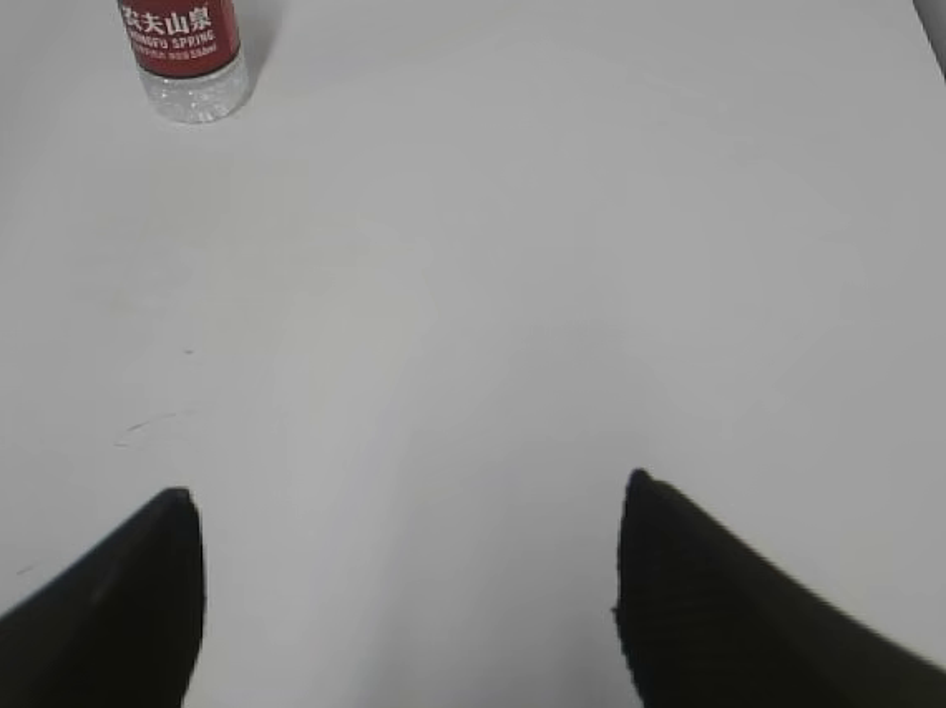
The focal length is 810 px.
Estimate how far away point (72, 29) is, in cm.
55.2
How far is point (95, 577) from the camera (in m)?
0.090
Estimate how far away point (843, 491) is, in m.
0.359
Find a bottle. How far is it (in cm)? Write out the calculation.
Location: (188, 48)
Edge pixels: (138, 67), (240, 43)
Size in the image = sqrt((240 - 138)^2 + (67 - 43)^2) = 105 px
Actual size: about 5.9 cm
Distance from the camera = focal length * actual size / size in the image = 810 * 5.9 / 105 = 45.5 cm
